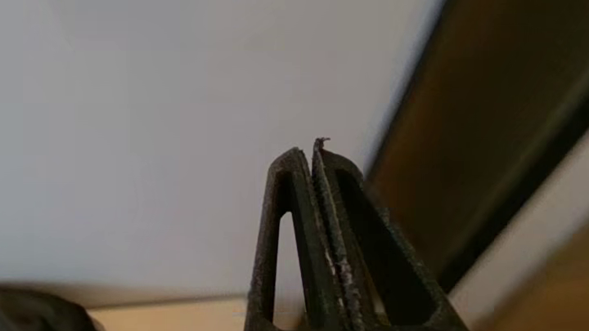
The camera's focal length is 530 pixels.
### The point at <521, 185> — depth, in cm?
Its depth is about 89.1 cm.

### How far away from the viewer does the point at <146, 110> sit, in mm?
That's 569 mm.

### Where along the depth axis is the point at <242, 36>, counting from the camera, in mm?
Estimated at 524 mm.

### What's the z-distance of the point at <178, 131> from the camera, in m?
0.604 m, roughly.

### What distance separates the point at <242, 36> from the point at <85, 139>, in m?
Roughly 0.217 m in a straight line.

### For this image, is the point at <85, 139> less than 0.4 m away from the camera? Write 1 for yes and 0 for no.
0

